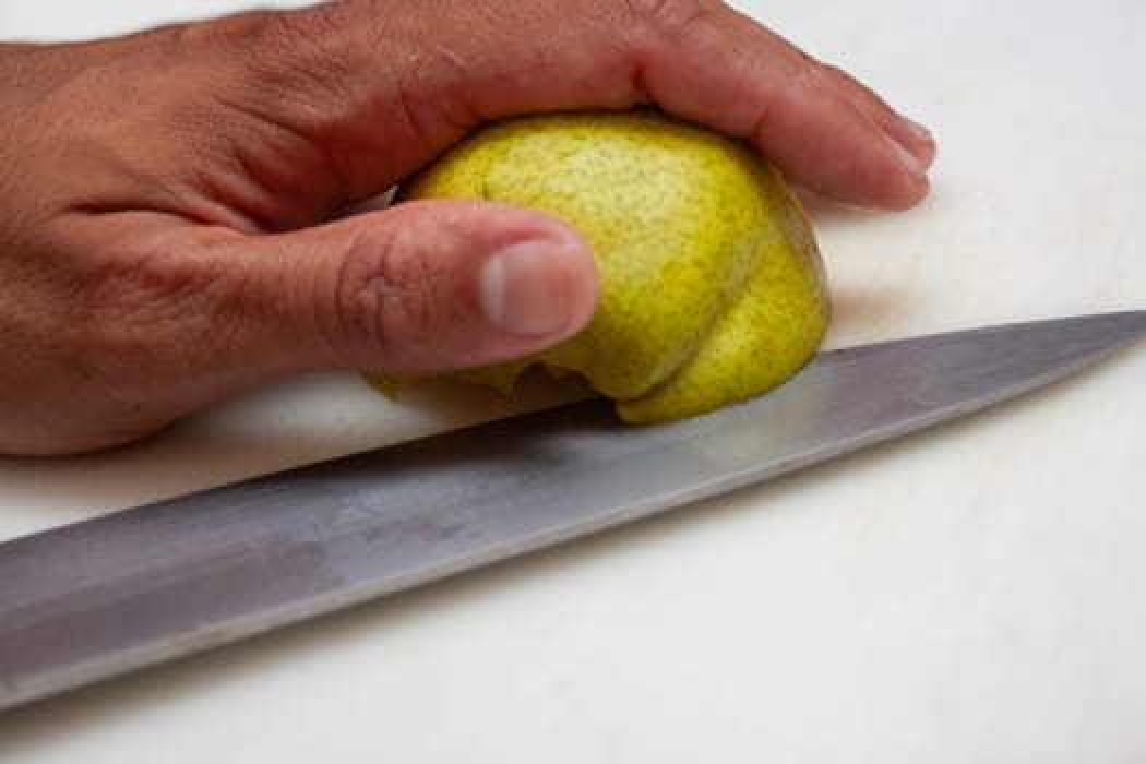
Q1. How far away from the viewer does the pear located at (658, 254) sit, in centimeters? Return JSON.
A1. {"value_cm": 31.6}

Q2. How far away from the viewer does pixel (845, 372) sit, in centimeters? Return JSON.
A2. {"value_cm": 34.2}

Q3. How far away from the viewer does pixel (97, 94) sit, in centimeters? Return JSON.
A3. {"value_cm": 33.8}

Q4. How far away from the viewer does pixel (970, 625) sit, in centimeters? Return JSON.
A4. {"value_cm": 31.0}

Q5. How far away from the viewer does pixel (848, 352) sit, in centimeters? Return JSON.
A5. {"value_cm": 34.8}

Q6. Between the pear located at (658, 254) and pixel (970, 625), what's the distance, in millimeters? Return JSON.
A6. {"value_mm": 84}

